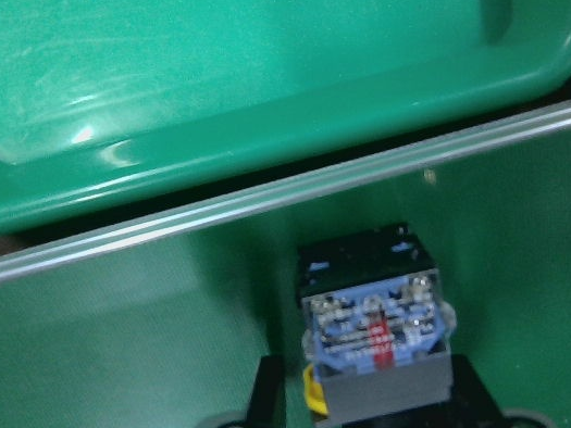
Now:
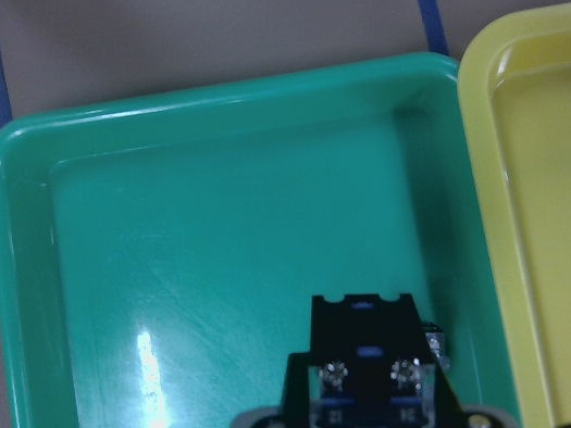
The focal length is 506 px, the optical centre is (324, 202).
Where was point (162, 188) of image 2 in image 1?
out of view
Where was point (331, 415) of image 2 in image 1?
moved
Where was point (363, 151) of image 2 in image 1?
out of view
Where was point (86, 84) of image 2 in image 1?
out of view
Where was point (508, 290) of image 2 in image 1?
out of view
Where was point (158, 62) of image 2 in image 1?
out of view
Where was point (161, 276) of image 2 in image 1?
out of view
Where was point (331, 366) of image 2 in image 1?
moved
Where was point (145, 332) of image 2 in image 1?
out of view
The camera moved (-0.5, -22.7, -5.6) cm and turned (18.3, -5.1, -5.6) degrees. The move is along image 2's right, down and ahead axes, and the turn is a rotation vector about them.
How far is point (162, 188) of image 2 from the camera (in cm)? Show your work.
In image 1: out of view, so can't triangulate
Estimated depth ≈ 27.0 cm
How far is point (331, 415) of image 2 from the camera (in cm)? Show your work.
In image 1: it moved, so can't triangulate
Estimated depth ≈ 11.7 cm
